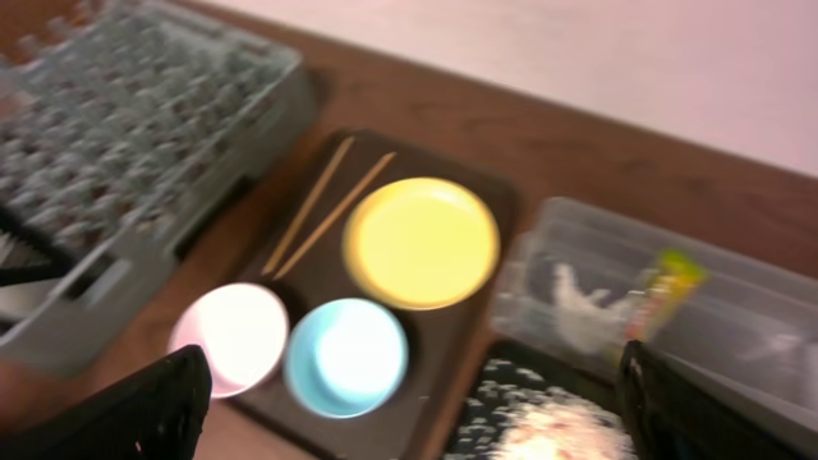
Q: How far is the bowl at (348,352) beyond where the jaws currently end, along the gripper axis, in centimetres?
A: 30 cm
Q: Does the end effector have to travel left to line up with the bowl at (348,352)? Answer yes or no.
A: Yes
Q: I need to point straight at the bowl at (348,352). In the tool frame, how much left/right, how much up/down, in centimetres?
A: Left by 7 cm and down by 25 cm
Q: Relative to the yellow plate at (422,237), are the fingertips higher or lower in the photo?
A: Lower
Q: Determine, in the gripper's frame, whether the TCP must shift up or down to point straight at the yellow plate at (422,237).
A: Down
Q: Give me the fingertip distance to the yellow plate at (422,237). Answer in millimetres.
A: 445 mm
